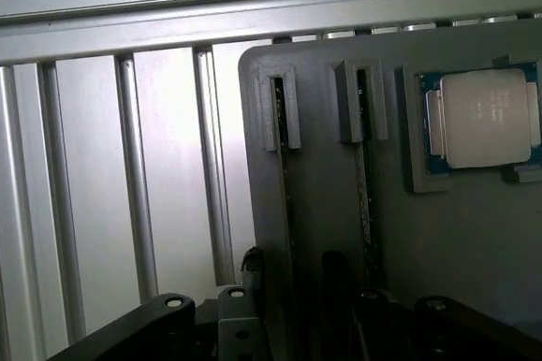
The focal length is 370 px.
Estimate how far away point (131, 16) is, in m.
0.184
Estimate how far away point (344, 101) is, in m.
0.158
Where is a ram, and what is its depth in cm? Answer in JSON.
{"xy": [285, 193], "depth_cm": 16.4}
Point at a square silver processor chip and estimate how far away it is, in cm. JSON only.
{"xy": [484, 118], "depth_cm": 15.9}
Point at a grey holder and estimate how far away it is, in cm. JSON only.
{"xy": [484, 260], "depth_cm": 17.4}
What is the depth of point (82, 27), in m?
0.184
